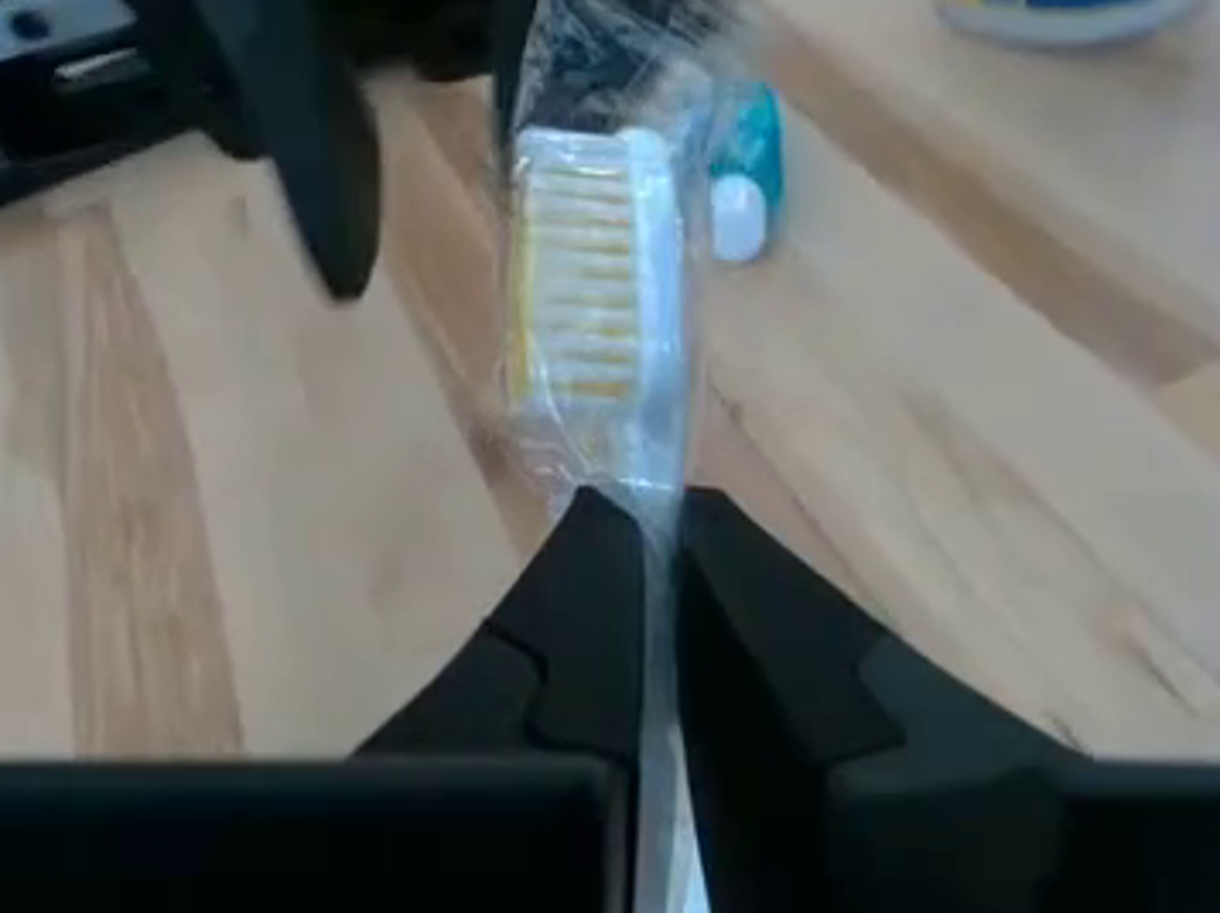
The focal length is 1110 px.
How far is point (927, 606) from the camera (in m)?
0.28
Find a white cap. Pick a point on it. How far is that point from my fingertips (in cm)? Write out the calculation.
Where the fingertips would meet: at (656, 535), depth ≈ 10.9 cm
White cap: at (739, 203), depth ≈ 38.3 cm
Forward = object depth - fingertip depth = 38.3 - 10.9 = 27.4 cm
Right of the fingertips ≈ 5.5 cm
Down from the fingertips ≈ -6.7 cm
Total distance = √(forward² + right² + down²) = √(27.4² + 5.5² + (-6.7)²) = 28.7 cm
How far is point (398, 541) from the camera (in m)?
0.33
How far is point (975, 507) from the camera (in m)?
0.30
